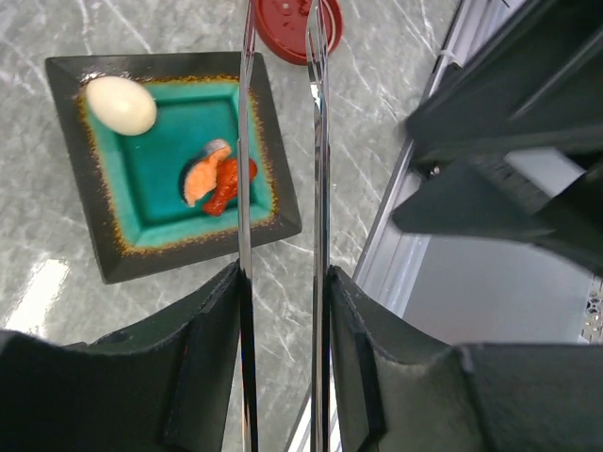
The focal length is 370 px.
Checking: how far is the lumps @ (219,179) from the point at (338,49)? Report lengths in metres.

~0.254 meters

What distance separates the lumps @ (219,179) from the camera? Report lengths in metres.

~0.377 meters

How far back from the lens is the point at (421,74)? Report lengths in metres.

~0.548 meters

